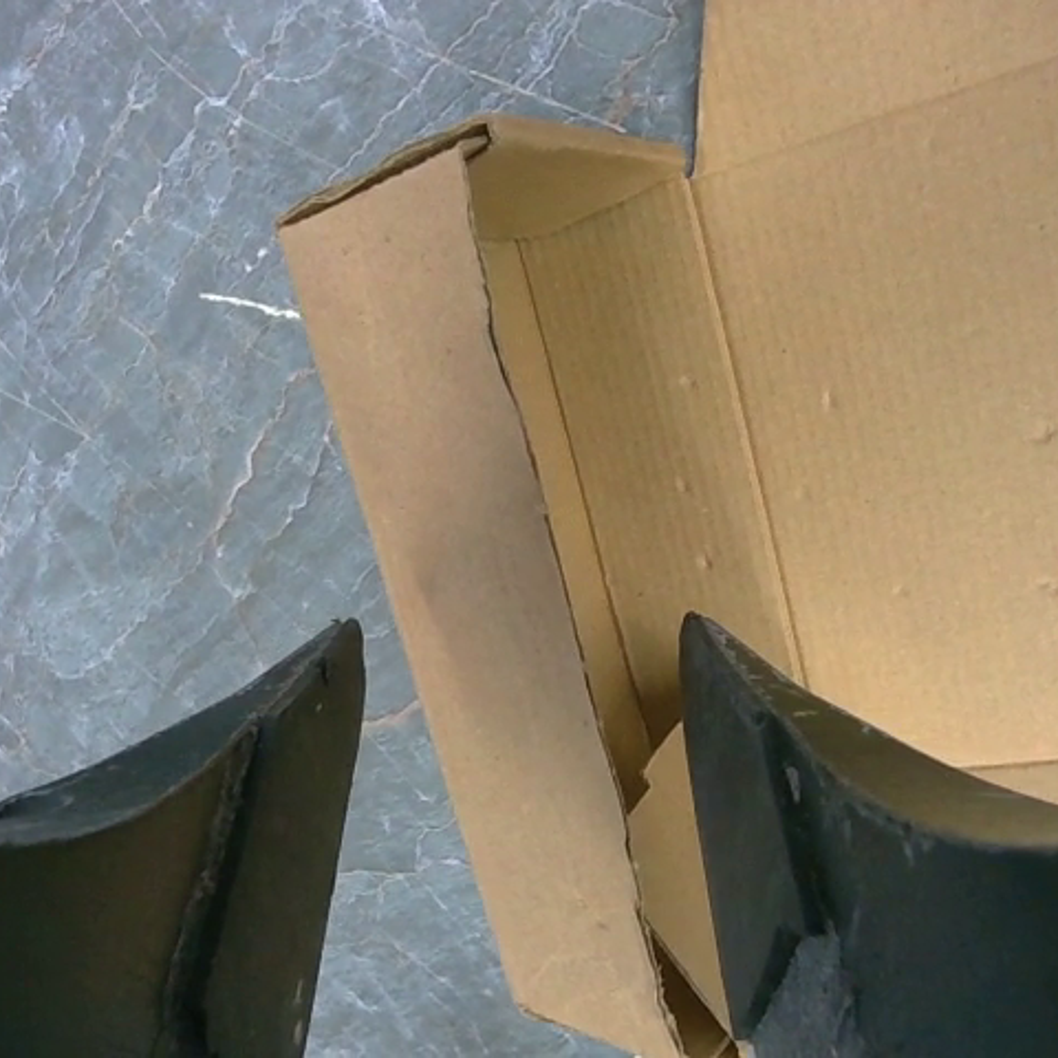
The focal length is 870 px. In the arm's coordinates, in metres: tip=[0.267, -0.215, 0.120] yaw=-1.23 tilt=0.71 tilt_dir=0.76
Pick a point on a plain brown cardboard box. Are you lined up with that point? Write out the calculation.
Plain brown cardboard box: pixel (862, 391)
Where the gripper would land if lowered vertically: (523, 638)
Offset right in the picture ≈ 0.055 m
Offset up in the picture ≈ 0.037 m
Picture right, in the arm's axes = (cos(yaw), sin(yaw)) = (cos(-1.23), sin(-1.23)) = (0.334, -0.942)
Picture up, in the arm's axes = (-sin(yaw), cos(yaw)) = (0.942, 0.334)
Move = offset right × picture right + offset up × picture up = 0.055 × (0.334, -0.942) + 0.037 × (0.942, 0.334) = (0.053, -0.039) m
Goal = tip + move = (0.267, -0.215) + (0.053, -0.039) = (0.320, -0.254) m
Distance to move = √(0.053² + (-0.039)²) = 0.066 m
Lined up (within 0.02 m)? 0.066 ≥ 0.02, so no
